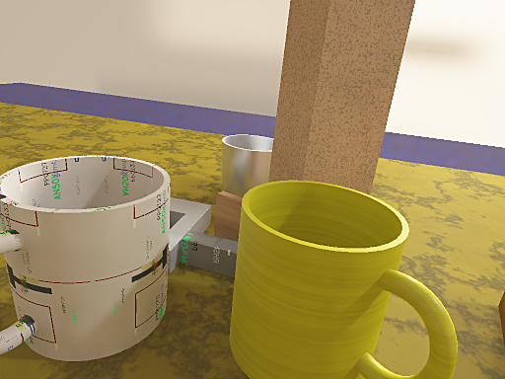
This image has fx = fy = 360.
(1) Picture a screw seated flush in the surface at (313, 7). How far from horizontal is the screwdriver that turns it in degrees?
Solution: 0°.
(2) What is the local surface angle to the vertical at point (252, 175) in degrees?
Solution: 4°.
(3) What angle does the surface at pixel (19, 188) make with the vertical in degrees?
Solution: 0°.
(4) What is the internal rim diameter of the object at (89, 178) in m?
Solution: 0.079 m.
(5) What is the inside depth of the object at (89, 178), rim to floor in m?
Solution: 0.084 m.
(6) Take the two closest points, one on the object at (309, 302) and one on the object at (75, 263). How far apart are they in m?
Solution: 0.041 m.
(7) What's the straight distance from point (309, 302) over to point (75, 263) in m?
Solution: 0.108 m.
